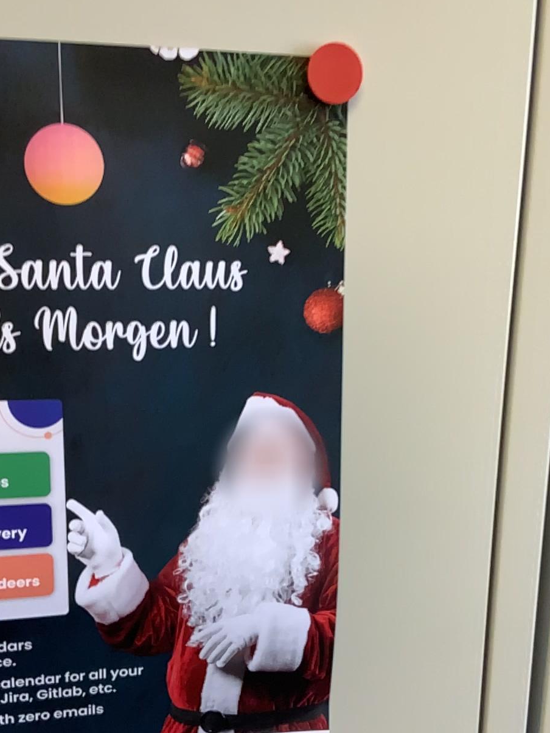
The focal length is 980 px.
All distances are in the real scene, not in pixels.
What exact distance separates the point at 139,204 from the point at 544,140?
229mm

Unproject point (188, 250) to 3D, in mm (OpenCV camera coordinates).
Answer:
(-45, -60, 515)

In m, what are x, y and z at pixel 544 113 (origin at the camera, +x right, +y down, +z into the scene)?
(0.15, -0.14, 0.55)

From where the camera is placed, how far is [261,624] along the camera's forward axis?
22.1 inches

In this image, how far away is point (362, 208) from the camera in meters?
0.54

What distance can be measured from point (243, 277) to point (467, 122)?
0.15m

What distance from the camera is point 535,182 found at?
0.56 meters

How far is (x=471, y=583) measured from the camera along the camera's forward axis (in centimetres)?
60

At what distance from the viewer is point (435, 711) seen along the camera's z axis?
61 cm

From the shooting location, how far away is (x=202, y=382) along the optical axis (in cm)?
53

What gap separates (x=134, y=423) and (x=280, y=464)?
8 cm

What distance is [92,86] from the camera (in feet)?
1.61

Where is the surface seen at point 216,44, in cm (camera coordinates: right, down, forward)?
(-3, -16, 50)

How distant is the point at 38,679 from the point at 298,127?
1.10 ft

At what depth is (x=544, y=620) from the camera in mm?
626

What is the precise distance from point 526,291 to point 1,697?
378 millimetres

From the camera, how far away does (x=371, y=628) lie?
0.59 m

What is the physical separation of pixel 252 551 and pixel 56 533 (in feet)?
0.36
